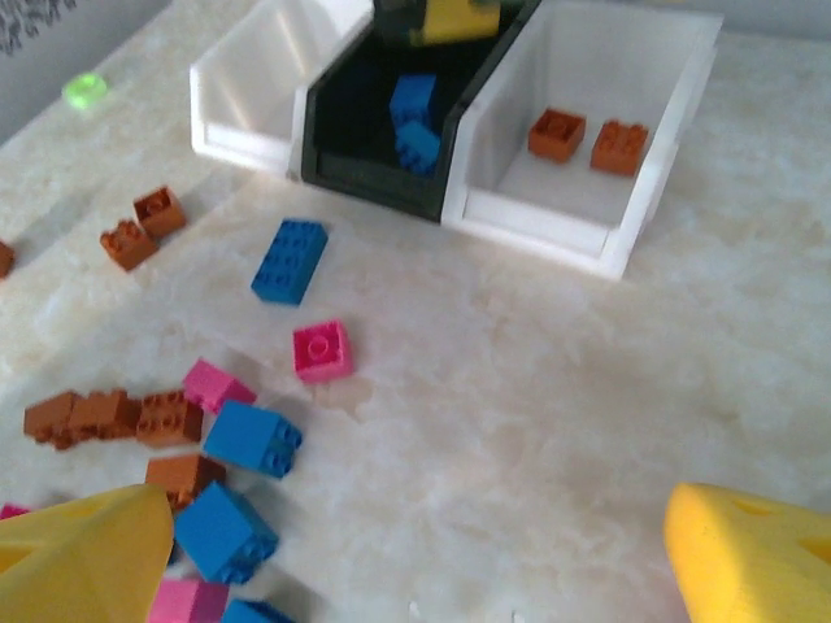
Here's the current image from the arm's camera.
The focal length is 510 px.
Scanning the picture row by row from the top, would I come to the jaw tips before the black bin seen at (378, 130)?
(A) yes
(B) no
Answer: (B)
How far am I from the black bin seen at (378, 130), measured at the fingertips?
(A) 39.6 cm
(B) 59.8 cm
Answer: (A)
